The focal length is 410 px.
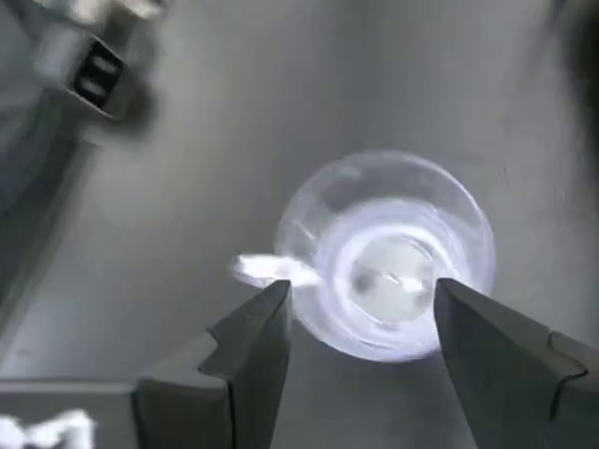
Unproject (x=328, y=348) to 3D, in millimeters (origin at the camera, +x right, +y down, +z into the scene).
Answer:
(16, 68, 217)

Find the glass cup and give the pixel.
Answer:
(384, 256)

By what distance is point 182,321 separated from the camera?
246mm

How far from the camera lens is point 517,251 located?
0.666 feet

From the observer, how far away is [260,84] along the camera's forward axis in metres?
0.28

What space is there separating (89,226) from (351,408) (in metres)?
0.21

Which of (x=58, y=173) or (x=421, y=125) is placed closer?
(x=421, y=125)

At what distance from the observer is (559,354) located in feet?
0.20

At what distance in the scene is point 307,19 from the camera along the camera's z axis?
0.931ft

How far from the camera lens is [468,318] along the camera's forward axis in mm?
82

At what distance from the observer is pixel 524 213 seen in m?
0.21

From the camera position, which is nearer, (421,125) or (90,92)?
(421,125)

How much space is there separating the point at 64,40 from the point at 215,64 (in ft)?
0.32

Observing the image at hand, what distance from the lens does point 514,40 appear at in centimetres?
23.6

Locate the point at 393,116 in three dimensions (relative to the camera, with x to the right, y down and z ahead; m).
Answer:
(0.059, -0.067, 0.244)

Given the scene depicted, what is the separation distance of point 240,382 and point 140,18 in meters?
0.34

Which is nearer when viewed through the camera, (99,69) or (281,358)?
(281,358)

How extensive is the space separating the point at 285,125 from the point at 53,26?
0.17m
